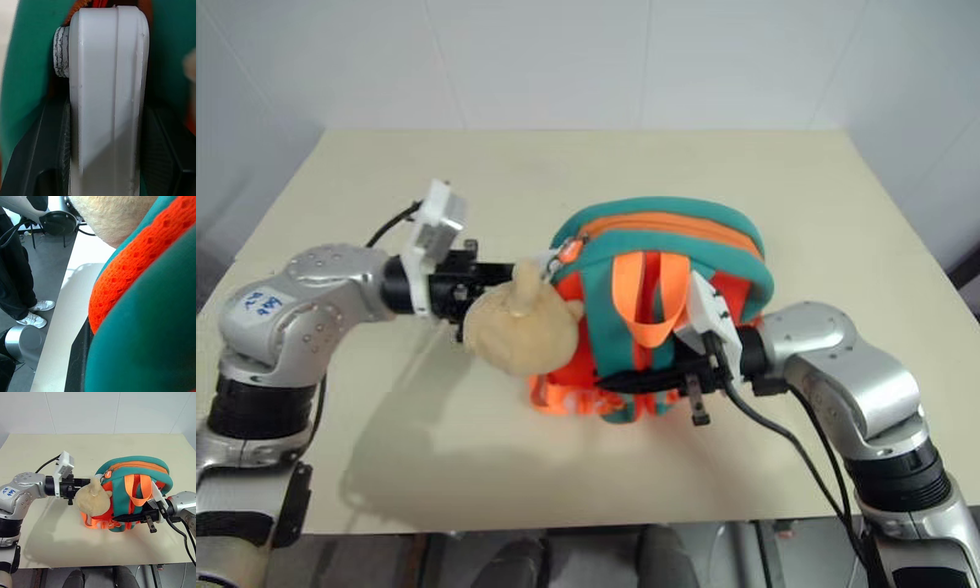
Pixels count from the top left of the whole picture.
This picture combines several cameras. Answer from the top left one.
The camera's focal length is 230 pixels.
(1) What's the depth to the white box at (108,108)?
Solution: Around 7.7cm.
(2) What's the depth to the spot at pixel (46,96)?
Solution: Around 8.8cm.
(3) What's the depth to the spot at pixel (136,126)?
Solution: Around 7.9cm.
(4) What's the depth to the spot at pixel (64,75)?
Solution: Around 8.6cm.
